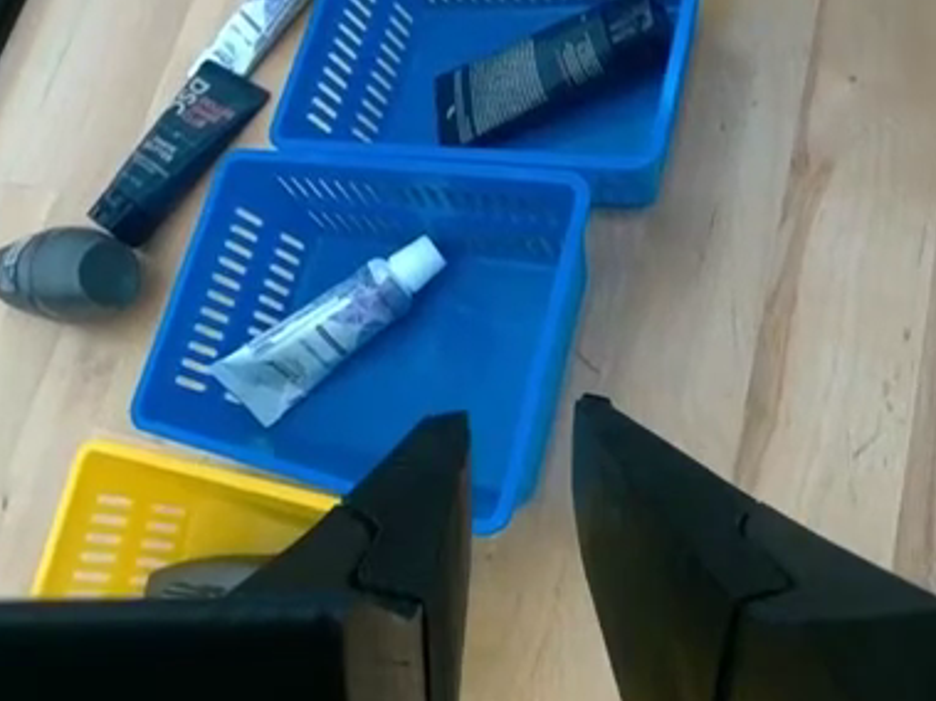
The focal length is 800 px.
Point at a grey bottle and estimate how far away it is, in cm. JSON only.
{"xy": [62, 272], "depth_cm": 35.7}
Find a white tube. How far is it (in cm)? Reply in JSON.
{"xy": [327, 327], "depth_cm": 30.8}
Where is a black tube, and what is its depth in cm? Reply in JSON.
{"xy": [551, 65], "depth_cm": 30.8}
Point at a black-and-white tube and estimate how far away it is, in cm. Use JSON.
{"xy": [206, 97], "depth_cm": 40.3}
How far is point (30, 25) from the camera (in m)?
0.518
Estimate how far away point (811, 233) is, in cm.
26.9
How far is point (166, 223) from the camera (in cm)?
40.2
